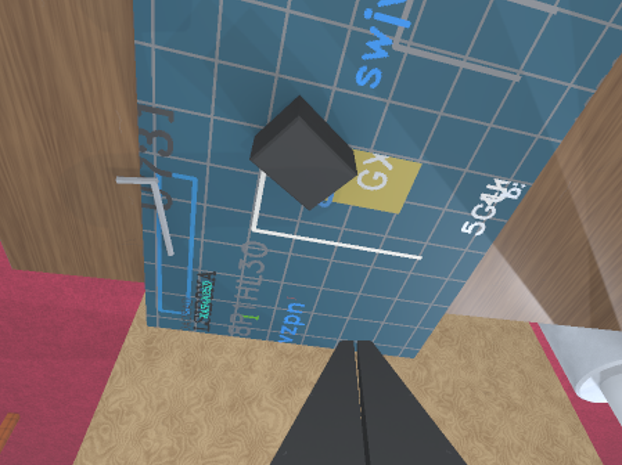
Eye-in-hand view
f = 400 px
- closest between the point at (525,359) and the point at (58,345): the point at (525,359)
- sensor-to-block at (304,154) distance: 231 millimeters
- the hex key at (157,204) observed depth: 289 millimeters
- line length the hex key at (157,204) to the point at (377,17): 190 millimeters
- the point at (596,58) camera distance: 228 millimeters
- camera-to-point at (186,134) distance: 259 millimeters
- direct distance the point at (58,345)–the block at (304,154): 1878 millimeters
